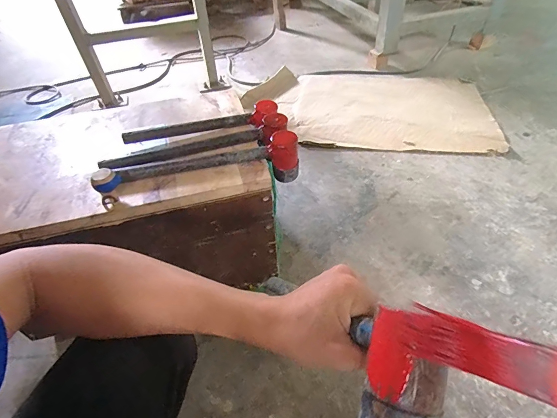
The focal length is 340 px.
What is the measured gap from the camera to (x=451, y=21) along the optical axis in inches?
64.39

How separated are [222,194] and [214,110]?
0.776 feet

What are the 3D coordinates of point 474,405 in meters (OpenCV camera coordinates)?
(0.341, 0.341, 0.592)

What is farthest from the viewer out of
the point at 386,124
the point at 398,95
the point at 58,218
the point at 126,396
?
the point at 398,95

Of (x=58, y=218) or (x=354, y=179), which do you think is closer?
(x=58, y=218)

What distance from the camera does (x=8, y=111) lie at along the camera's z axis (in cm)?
151.2

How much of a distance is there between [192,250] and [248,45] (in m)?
1.600

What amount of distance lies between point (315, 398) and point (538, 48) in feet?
6.453

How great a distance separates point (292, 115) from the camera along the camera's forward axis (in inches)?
50.33

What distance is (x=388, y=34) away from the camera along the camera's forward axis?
1.493 meters

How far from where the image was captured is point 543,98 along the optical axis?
1.324 metres

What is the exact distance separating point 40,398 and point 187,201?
0.975 ft

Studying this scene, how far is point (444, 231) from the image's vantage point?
0.865m

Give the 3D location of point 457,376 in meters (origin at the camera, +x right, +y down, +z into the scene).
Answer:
(0.328, 0.307, 0.625)

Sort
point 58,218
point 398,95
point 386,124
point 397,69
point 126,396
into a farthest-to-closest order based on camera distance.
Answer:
point 397,69
point 398,95
point 386,124
point 58,218
point 126,396

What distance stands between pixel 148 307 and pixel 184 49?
1944 millimetres

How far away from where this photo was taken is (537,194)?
0.949m

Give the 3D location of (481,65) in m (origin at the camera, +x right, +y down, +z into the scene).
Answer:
(0.939, -0.664, 1.579)

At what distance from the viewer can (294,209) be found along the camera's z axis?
949 millimetres

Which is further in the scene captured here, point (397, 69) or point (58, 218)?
point (397, 69)

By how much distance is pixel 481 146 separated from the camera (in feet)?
3.595

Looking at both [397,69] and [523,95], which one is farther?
[397,69]

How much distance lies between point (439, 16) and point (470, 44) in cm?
21.7
